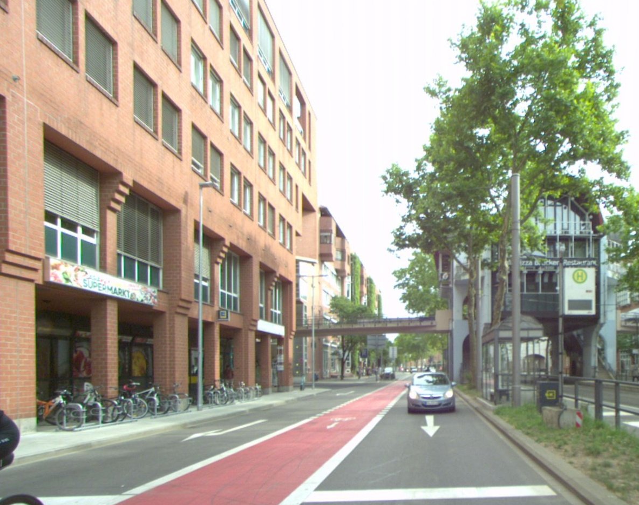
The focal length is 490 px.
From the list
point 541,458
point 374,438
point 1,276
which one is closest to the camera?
point 541,458

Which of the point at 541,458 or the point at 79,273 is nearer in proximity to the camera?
the point at 541,458

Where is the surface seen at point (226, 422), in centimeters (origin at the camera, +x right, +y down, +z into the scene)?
(-309, 570, 1689)

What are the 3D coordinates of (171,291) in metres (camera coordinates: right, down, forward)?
(-5.17, 1.60, 19.98)

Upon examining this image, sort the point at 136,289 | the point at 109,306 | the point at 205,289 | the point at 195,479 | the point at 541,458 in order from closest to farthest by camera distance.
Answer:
the point at 541,458 < the point at 195,479 < the point at 109,306 < the point at 136,289 < the point at 205,289

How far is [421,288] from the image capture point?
65781 mm

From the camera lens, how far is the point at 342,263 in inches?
2906

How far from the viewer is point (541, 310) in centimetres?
3610

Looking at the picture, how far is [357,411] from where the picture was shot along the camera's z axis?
1872 cm

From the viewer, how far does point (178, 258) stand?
20217mm

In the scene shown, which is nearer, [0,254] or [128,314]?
[0,254]

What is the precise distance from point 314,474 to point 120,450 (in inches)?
227

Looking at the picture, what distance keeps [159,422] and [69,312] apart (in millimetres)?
6098

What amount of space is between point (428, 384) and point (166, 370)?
9.67m

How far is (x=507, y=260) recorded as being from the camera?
2098 cm

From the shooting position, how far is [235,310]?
86.8 ft

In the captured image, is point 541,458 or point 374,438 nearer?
point 541,458

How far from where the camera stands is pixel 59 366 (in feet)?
79.8

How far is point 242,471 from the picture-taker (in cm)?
827

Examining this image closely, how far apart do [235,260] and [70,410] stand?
15.1m

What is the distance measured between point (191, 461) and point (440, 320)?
37.2 m

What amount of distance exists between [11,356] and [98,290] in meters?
3.65

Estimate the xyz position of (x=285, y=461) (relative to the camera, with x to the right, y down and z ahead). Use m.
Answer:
(-0.65, 3.83, 8.92)
